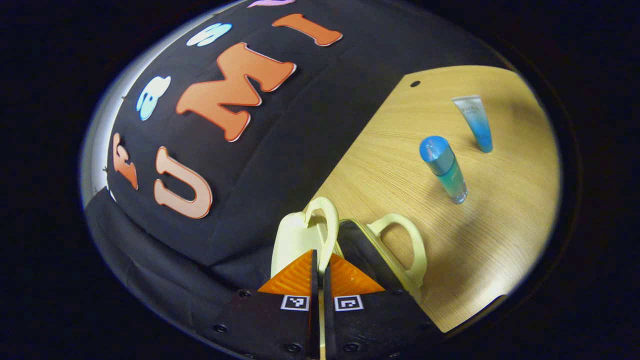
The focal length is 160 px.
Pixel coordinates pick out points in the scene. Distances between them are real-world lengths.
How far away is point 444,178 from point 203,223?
86.2cm

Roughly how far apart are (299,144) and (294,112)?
0.472ft

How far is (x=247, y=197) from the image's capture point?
0.620 m

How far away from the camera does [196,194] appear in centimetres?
53.2

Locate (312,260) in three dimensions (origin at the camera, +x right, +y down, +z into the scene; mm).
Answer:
(-5, 69, 112)

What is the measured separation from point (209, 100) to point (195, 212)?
54.4cm

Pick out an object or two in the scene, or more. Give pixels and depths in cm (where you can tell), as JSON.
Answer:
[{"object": "bottle", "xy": [444, 169], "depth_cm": 15.5}, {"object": "suitcase", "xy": [350, 245]}, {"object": "tube", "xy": [475, 122]}, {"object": "table", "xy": [499, 239]}]

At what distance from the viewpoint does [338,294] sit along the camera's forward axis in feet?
0.227

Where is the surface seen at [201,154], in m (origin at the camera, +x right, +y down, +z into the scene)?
(-0.451, -0.126, 0.482)

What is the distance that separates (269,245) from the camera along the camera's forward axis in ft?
2.505

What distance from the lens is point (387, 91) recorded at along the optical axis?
1.899 feet

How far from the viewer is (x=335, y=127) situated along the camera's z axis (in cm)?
60.4

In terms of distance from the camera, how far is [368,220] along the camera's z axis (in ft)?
1.280

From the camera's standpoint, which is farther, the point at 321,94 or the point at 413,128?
the point at 321,94

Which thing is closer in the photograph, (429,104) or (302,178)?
(429,104)

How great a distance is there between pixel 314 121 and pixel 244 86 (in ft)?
1.023

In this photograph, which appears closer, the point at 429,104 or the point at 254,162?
the point at 429,104

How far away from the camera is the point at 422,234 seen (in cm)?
24.7
